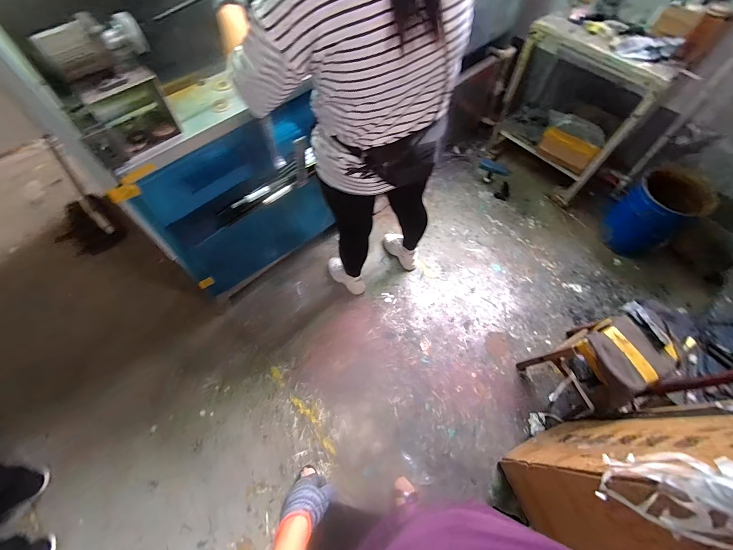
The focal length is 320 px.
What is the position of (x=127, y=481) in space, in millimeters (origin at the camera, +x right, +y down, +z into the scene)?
(-835, 719, 1105)

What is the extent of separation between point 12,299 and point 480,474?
207.3 cm

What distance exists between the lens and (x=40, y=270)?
1473 mm

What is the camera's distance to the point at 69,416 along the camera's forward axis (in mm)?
1188

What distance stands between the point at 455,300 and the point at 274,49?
4.096 feet

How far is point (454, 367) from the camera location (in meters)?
1.37

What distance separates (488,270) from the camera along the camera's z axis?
63.30 inches

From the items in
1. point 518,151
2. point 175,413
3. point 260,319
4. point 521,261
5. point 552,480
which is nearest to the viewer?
point 552,480

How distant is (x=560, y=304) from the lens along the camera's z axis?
153.7 cm

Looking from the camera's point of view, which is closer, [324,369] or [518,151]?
[324,369]

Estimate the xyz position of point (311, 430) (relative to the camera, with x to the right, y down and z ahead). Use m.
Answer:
(-0.214, 0.606, 1.231)

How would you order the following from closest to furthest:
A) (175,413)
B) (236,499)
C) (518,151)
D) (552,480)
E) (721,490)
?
(721,490)
(552,480)
(236,499)
(175,413)
(518,151)

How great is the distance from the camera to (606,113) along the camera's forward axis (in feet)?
5.53

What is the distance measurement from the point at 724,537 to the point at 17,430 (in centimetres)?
188.9

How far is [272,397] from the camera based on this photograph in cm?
127.4

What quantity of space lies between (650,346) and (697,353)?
0.46 meters

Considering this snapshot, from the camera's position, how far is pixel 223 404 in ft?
4.12

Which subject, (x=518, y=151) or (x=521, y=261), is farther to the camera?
(x=518, y=151)

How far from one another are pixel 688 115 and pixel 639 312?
1.04 m

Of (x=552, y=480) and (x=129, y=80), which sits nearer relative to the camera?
(x=129, y=80)

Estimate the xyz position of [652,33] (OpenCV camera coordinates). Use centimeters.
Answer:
(111.1, -93.9, 122.8)

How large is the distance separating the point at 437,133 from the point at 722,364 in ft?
4.79

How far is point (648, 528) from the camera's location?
0.60 m
